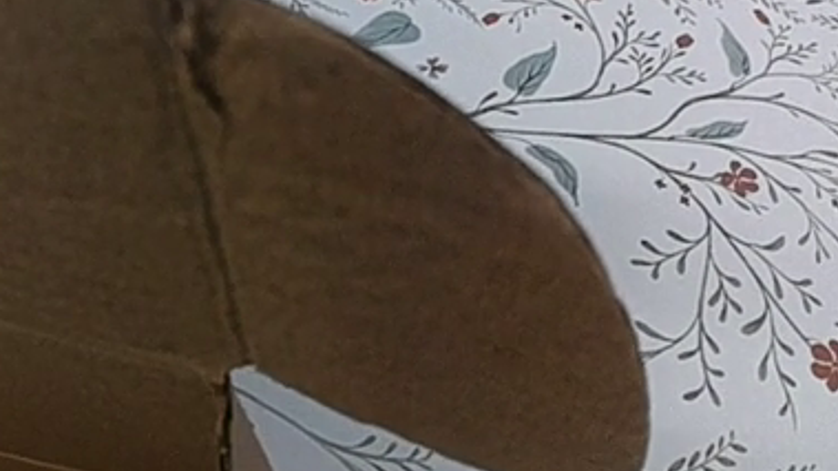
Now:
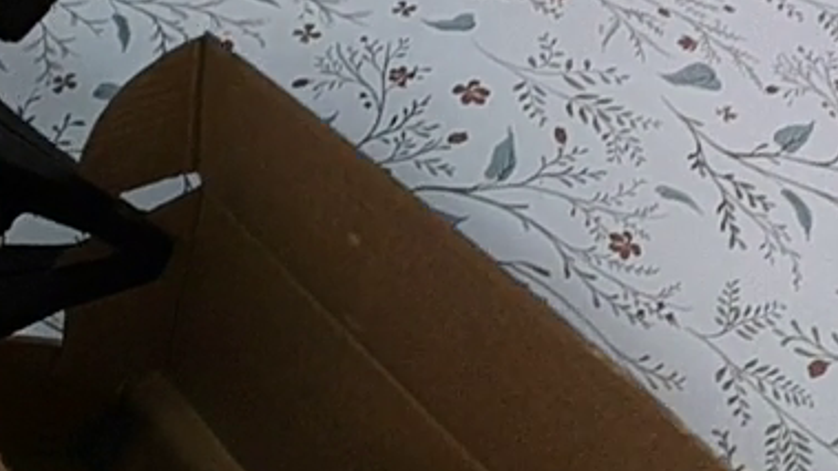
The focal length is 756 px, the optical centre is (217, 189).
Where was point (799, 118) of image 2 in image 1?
[535, 44]
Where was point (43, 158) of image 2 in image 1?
moved
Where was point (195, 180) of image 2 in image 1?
moved
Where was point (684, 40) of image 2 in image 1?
out of view
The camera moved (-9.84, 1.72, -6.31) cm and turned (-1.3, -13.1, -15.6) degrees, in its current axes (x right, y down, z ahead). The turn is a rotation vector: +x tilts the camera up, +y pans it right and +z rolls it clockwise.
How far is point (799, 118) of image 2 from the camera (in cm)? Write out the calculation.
Match in image 1: (535, 44)
Lens distortion: too large to triangulate
Depth by eye: about 30.2 cm
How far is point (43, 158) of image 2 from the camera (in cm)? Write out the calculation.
Match in image 1: it moved, so can't triangulate
Depth by eye: about 19.8 cm
